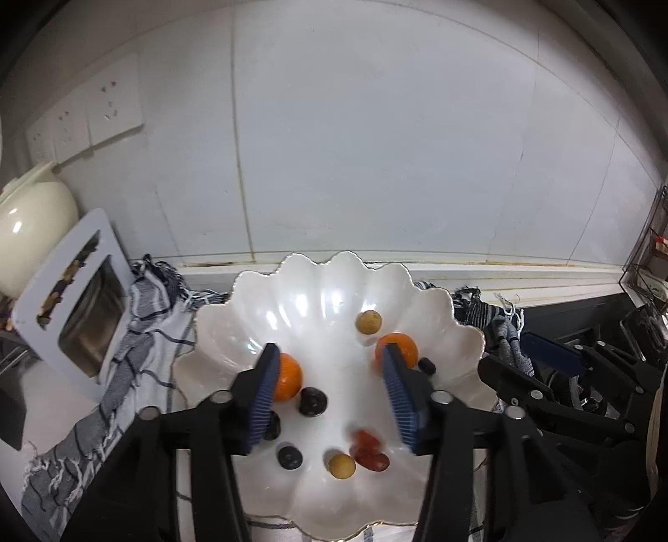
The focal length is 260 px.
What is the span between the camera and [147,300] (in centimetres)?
26.4

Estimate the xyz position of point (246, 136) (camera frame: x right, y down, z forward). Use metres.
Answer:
(-0.083, -0.145, 0.213)

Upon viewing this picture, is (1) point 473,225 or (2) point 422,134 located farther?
(1) point 473,225

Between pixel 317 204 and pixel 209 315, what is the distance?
0.536ft

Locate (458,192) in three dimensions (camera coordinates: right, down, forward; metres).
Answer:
(0.154, -0.109, 0.269)

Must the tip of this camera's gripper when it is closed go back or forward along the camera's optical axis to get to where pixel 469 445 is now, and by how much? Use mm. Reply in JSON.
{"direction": "back", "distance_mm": 78}

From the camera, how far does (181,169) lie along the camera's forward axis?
0.225 metres

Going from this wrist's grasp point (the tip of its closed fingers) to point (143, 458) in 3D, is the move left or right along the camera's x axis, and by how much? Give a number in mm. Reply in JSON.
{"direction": "left", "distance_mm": 52}

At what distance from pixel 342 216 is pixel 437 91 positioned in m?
0.179

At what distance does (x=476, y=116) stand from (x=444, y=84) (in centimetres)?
5.2

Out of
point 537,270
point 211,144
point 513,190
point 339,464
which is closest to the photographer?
point 339,464

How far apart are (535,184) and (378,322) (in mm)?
296

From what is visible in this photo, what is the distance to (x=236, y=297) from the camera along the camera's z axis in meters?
0.253

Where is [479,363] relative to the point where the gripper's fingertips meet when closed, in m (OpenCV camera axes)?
(0.092, 0.015, 0.004)

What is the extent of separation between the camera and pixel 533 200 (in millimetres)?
271

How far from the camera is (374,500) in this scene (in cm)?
15.3

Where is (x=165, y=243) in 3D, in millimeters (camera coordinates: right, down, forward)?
(-220, -54, 288)

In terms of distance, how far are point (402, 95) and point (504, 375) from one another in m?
0.248

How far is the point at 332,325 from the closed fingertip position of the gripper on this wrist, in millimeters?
164

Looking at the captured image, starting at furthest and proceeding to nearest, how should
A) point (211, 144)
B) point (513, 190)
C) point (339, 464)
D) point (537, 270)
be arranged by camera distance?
point (537, 270) → point (513, 190) → point (211, 144) → point (339, 464)

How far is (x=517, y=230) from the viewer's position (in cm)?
30.8

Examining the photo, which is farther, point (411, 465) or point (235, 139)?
point (235, 139)

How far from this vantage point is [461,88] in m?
0.180

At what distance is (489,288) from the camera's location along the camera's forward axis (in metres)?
0.364

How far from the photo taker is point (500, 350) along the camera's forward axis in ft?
0.831

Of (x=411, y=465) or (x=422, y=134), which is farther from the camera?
(x=422, y=134)

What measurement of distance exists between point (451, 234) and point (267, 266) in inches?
9.61
